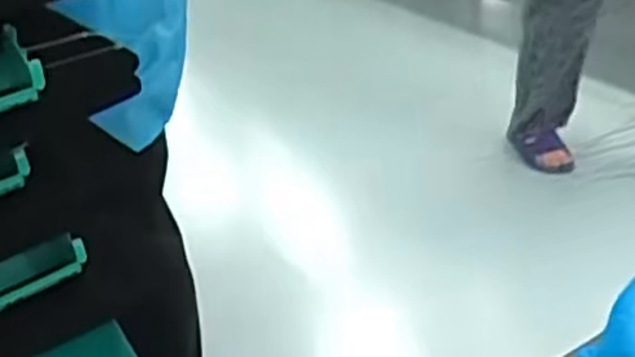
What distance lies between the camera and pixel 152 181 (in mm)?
1279

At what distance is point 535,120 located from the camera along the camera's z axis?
2.512 m

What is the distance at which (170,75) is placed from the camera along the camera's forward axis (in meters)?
1.275

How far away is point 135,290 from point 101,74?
2.761 ft

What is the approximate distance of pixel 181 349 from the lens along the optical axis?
1.376 m

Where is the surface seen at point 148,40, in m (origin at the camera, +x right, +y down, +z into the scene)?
(-0.239, -0.194, 1.227)

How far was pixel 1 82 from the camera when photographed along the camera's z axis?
0.480 meters

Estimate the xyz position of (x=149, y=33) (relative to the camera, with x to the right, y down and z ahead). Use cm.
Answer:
(-23.9, -20.6, 123.9)

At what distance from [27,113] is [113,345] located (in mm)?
147

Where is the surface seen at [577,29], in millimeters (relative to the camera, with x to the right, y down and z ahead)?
(662, -382, 2303)

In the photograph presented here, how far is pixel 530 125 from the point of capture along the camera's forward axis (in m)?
2.531

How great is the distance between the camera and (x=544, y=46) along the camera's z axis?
2.358 metres

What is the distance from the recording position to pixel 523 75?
95.78 inches

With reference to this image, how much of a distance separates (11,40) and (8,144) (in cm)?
6.0

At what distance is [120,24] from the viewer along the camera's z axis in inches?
47.43
